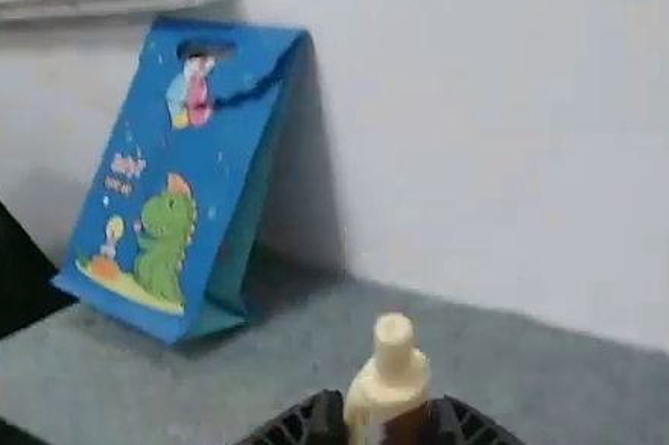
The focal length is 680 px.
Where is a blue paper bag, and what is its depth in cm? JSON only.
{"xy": [196, 172], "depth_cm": 54.9}
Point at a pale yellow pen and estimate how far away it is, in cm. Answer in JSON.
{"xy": [391, 371], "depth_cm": 11.2}
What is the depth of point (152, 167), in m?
0.58
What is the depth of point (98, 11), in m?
0.64
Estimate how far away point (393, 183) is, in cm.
54.2
